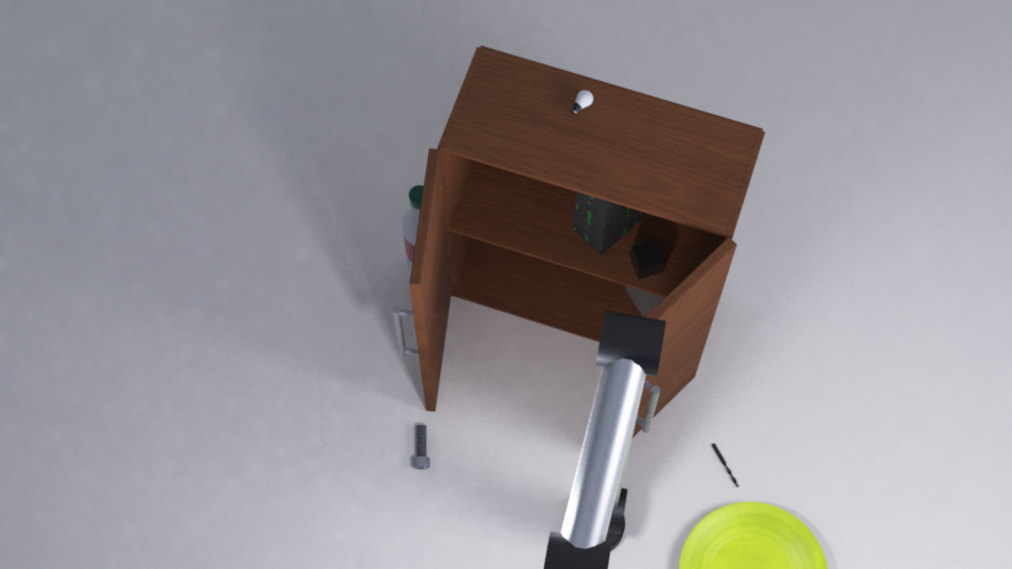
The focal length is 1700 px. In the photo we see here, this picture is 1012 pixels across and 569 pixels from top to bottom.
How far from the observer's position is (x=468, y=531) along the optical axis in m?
2.451

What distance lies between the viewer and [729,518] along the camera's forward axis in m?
2.442

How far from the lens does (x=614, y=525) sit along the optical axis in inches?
91.28

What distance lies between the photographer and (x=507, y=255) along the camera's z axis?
2609 mm

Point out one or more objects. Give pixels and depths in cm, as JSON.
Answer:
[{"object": "cube", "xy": [647, 258], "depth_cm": 230.1}, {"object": "bolt", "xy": [421, 449], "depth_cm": 247.9}]

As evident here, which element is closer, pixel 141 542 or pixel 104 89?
pixel 141 542

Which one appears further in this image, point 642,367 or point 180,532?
point 180,532

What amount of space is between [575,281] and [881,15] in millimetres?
698

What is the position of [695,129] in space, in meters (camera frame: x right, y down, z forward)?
(0.240, -0.196, 2.143)

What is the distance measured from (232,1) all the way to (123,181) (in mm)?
362

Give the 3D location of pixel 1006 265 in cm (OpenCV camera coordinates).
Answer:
(77.1, -2.9, 261.2)

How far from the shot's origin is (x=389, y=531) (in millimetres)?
2451

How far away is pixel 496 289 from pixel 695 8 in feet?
1.966

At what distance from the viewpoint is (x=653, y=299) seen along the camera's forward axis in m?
2.549

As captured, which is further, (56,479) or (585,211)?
(56,479)

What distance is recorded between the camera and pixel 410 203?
2409 millimetres

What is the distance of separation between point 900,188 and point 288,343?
0.982m

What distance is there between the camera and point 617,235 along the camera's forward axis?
232.7cm
